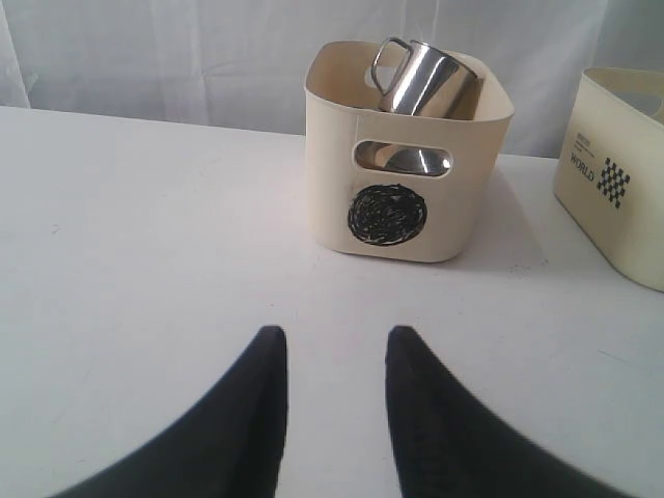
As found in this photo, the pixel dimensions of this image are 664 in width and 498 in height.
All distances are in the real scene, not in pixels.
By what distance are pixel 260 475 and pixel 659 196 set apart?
1.465 ft

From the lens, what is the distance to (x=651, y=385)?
36.8 cm

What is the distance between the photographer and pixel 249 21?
69.8 centimetres

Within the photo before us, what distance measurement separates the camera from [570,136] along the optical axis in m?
0.581

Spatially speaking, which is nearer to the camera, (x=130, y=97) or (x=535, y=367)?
(x=535, y=367)

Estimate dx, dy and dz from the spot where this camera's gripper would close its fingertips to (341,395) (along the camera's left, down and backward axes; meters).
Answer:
(-0.006, 0.080, -0.217)

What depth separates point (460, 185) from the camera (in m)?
0.421

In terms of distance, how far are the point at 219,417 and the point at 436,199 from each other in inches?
14.46

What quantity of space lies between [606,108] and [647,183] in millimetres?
103

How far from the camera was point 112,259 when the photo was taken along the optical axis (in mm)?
441

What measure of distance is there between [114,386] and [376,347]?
17.8 centimetres

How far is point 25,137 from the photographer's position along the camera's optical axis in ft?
2.096

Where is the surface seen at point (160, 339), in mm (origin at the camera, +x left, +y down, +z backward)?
(121, 81, -365)

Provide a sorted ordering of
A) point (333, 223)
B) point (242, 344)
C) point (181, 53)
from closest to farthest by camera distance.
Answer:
point (242, 344) < point (333, 223) < point (181, 53)

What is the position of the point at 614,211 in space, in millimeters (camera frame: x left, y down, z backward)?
(-266, -14, -483)

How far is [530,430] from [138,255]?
335 millimetres

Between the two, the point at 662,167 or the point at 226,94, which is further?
the point at 226,94

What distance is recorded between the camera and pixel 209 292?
1.358 ft

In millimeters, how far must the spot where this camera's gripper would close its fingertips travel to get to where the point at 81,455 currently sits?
238

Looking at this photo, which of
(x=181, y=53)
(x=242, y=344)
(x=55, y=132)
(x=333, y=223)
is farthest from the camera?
(x=181, y=53)

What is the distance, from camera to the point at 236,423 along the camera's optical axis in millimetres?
77

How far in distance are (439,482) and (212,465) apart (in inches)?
1.19

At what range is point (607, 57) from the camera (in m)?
0.697

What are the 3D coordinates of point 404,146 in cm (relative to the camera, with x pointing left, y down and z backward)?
(-5.8, -6.3, -40.4)

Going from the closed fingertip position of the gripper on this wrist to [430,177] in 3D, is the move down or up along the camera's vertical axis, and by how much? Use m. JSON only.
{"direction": "up", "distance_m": 0.071}

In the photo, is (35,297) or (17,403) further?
(35,297)

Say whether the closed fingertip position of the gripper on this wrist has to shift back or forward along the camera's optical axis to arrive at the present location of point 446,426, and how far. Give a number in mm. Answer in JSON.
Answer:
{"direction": "back", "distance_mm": 43}
